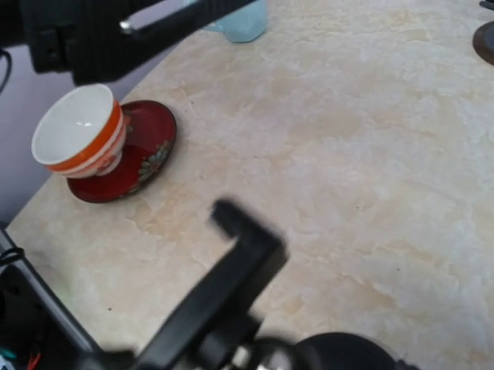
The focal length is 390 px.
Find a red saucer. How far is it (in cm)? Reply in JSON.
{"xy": [151, 130], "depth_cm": 49.0}
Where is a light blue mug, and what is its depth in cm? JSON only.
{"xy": [242, 26], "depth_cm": 51.9}
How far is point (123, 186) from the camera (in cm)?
45.0
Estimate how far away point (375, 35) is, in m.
0.481
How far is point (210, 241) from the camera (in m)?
0.385
